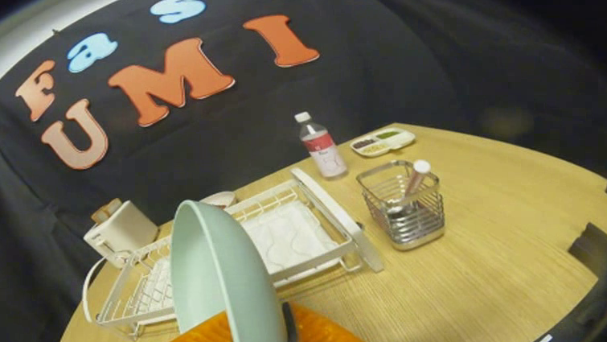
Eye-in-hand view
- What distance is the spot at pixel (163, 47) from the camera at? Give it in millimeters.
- Approximately 645 mm.
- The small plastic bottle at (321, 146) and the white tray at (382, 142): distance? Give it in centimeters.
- Approximately 18.8 cm.
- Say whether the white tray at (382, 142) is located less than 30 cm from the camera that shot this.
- No.
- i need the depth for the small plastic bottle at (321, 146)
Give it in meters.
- Approximately 0.546 m.
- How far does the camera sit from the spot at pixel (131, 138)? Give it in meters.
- Approximately 0.715 m.
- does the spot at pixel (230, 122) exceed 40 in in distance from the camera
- No.
